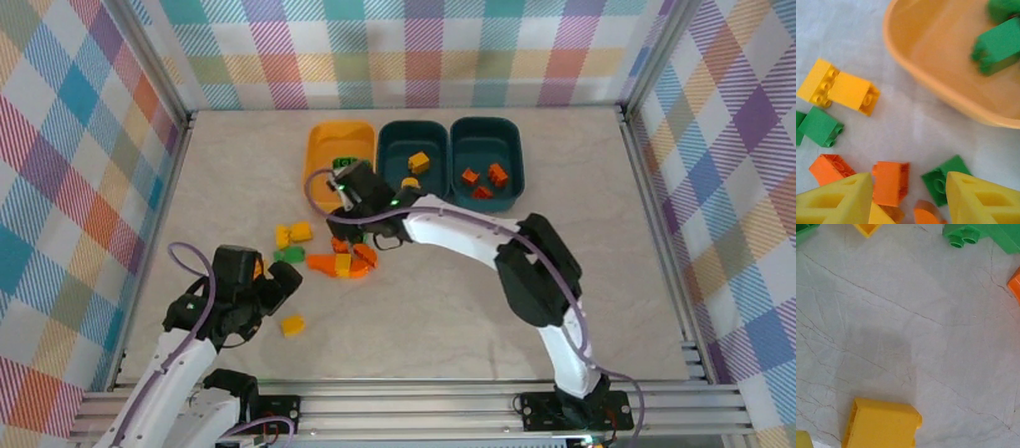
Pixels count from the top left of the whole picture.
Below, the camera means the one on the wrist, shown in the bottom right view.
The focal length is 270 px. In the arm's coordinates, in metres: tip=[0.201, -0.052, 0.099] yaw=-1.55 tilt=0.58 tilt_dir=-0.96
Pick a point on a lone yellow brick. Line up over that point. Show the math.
Lone yellow brick: pixel (880, 429)
Where the gripper would land: (880, 382)
Error right in the picture ≈ -0.005 m
Error up in the picture ≈ -0.023 m
Picture right, in the arm's axes = (cos(yaw), sin(yaw)) = (cos(-1.55), sin(-1.55)) = (0.021, -1.000)
Picture up, in the arm's axes = (-sin(yaw), cos(yaw)) = (1.000, 0.021)
Move = error right * picture right + error up * picture up = -0.005 * (0.021, -1.000) + (-0.023) * (1.000, 0.021) = (-0.023, 0.005) m
Target = tip + move = (0.201, -0.052) + (-0.023, 0.005) = (0.178, -0.047) m
Distance to move = sqrt((-0.023)^2 + 0.005^2) = 0.024 m
Already lined up (within 0.02 m)? 0.024 >= 0.02, so no
